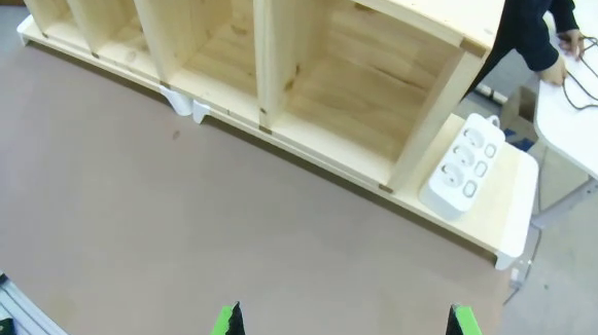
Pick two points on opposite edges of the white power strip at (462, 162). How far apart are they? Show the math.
Physical size ≈ 7.0 cm
Edges: (446, 152), (486, 178)
Size in the image = √((486 - 446)² + (178 - 152)²) = 48 px
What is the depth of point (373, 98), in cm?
55.7
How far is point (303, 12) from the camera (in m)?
0.40
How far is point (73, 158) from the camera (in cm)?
52.8
